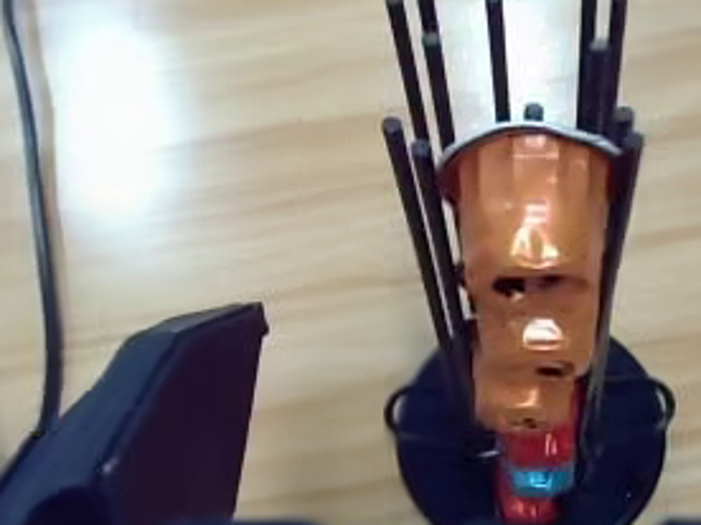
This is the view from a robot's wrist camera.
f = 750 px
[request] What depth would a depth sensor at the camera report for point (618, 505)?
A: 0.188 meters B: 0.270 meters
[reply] B
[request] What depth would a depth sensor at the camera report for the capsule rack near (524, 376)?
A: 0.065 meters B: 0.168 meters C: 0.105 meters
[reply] B
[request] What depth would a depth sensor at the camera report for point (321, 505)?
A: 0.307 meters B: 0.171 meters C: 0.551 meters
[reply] A
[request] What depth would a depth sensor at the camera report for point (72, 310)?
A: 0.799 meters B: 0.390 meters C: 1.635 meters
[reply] B
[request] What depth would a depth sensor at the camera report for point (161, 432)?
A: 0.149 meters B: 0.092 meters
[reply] B
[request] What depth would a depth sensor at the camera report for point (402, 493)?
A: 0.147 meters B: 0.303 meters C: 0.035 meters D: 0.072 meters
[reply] B
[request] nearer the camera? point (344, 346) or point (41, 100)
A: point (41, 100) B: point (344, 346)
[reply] B
